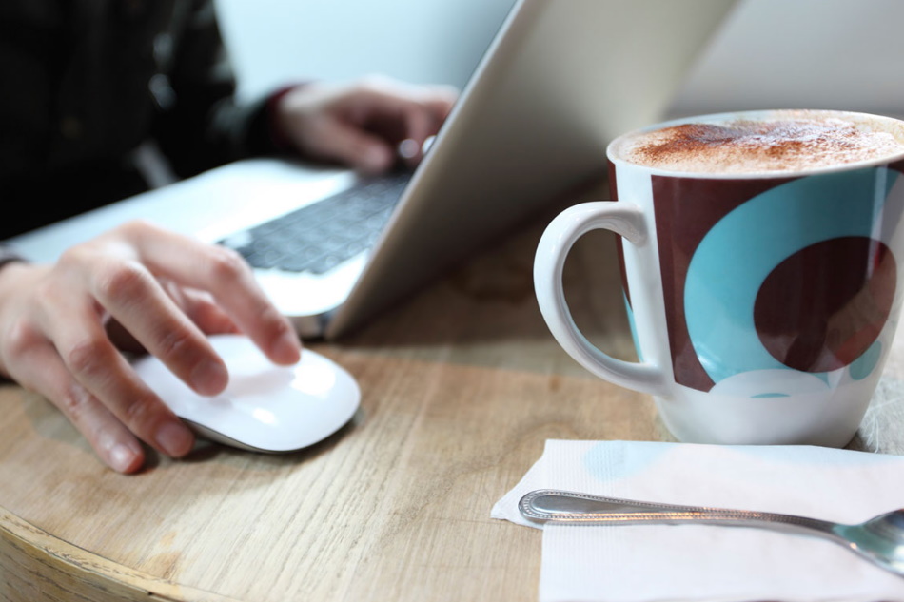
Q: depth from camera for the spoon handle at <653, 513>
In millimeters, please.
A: 277 mm
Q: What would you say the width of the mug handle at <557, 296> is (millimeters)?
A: 39 mm
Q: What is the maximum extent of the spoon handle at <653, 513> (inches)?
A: 3.8 in
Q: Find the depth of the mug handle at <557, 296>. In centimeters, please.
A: 29.4 cm
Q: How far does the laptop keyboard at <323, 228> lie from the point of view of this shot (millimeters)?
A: 529 mm
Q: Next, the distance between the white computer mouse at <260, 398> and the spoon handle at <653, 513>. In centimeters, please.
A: 15.6 cm
